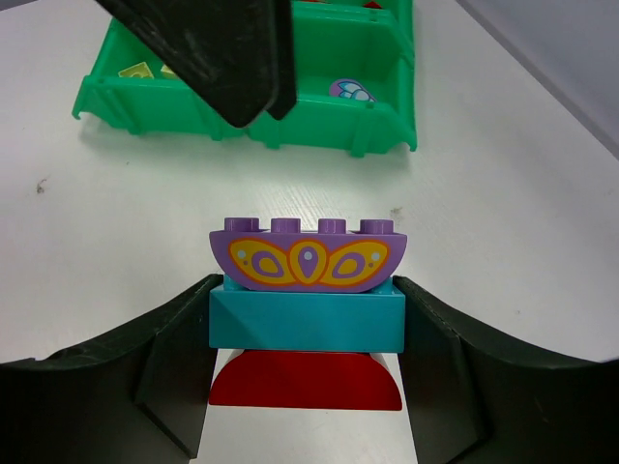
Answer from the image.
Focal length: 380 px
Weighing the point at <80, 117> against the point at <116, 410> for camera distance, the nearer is the point at <116, 410>.
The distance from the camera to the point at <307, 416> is 30.2 centimeters.
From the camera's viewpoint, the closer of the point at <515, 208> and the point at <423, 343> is the point at <423, 343>.
